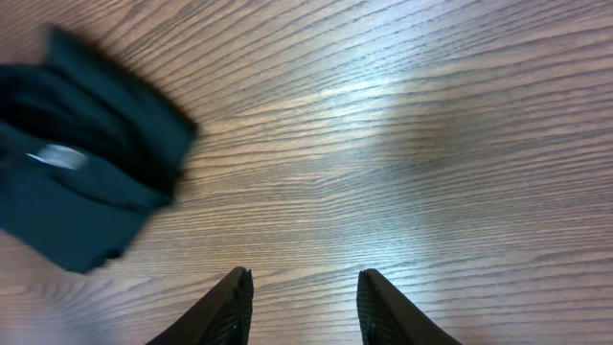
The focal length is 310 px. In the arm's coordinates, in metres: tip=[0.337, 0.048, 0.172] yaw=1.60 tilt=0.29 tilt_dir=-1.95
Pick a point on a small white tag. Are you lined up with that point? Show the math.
Small white tag: pixel (58, 156)
Spot straight below the gripper: (363, 148)
Error right in the image ≈ -0.306 m
Error up in the image ≈ -0.022 m
Image right, in the arm's axes = (cos(yaw), sin(yaw)) = (cos(1.60), sin(1.60)) = (-0.029, 1.000)
Image up, in the arm's axes = (-sin(yaw), cos(yaw)) = (-1.000, -0.029)
Move = error right × image right + error up × image up = -0.306 × (-0.029, 1.000) + (-0.022) × (-1.000, -0.029) = (0.031, -0.305) m
Target = tip + move = (0.337, 0.048) + (0.031, -0.305) = (0.368, -0.257) m
Length of the move = √(0.031² + (-0.305)²) = 0.307 m
Lined up (within 0.02 m)? 0.307 ≥ 0.02, so no
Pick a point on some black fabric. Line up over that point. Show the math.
Black fabric: pixel (78, 105)
Spot straight below the gripper: (363, 148)
Error right in the image ≈ -0.277 m
Error up in the image ≈ 0.029 m
Image right, in the arm's axes = (cos(yaw), sin(yaw)) = (cos(1.60), sin(1.60)) = (-0.029, 1.000)
Image up, in the arm's axes = (-sin(yaw), cos(yaw)) = (-1.000, -0.029)
Move = error right × image right + error up × image up = -0.277 × (-0.029, 1.000) + 0.029 × (-1.000, -0.029) = (-0.021, -0.278) m
Target = tip + move = (0.337, 0.048) + (-0.021, -0.278) = (0.316, -0.230) m
Length of the move = √((-0.021)² + (-0.278)²) = 0.279 m
Lined up before the move (within 0.02 m)? 0.279 ≥ 0.02, so no
